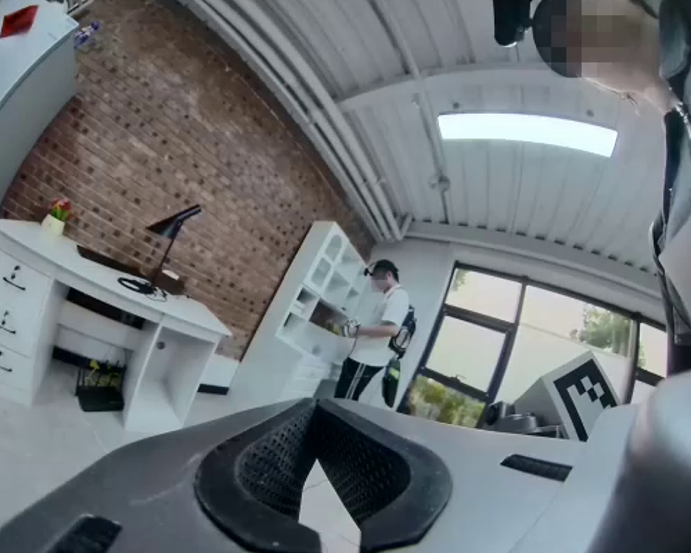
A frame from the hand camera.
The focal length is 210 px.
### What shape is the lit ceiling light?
A long rectangle

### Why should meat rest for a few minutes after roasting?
Resting helps the meat keep its juices when it is cut.

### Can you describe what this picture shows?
A wide-angle view past a gripper's black jaws shows a room with a brick wall, a white desk, a shelf unit, large windows and a person in a white shirt and dark cap.

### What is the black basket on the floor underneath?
The white desk

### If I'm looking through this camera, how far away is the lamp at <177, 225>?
79.2 cm, roughly.

